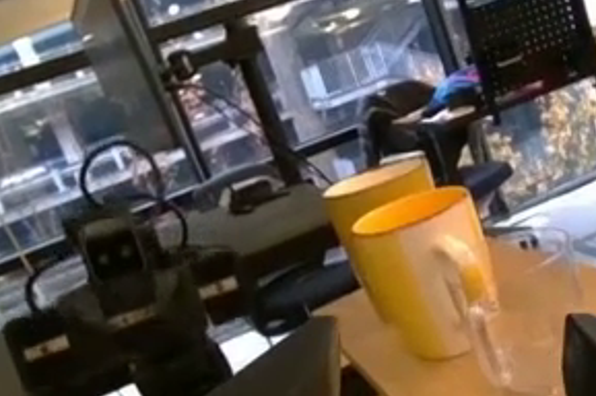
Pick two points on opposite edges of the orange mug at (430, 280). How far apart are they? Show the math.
Actual span ≈ 11.8 cm
Edges: (402, 199), (457, 355)
Span in the image = √((457 − 402)² + (355 − 199)²) = 165 px
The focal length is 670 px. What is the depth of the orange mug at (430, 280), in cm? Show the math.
Distance = focal length × actual span ÷ span in the image = 670 × 11.8 ÷ 165 = 47.9 cm
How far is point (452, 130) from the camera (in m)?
2.77
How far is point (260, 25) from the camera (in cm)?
368.2
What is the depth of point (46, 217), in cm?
344.8
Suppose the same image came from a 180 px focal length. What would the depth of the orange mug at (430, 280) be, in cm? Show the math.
Distance = focal length × actual span ÷ span in the image = 180 × 11.8 ÷ 165 = 12.9 cm
